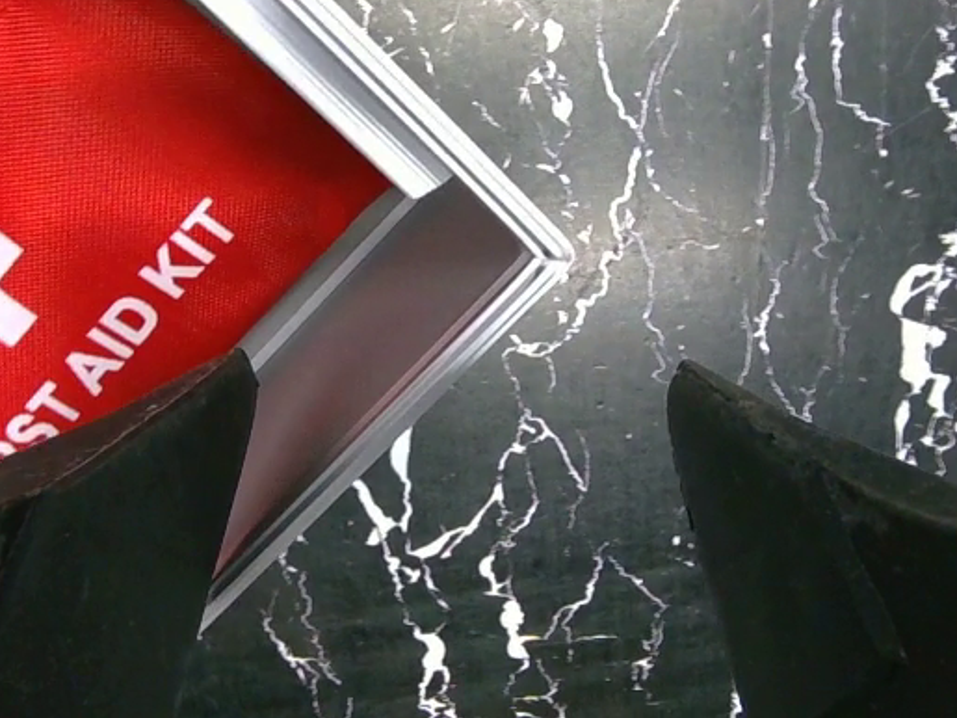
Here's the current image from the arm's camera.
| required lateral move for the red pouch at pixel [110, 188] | Left |
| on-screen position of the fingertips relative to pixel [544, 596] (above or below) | Above |
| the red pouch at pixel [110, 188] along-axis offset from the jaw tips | 5.8 centimetres |
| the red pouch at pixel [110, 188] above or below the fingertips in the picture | Above |
